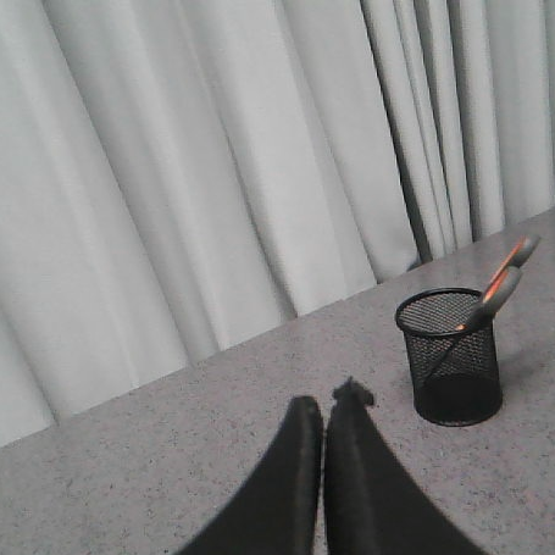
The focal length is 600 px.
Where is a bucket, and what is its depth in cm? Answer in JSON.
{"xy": [451, 358], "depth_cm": 51.2}
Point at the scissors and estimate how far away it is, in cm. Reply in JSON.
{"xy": [504, 282], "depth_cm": 48.5}
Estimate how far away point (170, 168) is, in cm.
65.4
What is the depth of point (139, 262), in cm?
65.7
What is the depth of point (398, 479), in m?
0.08
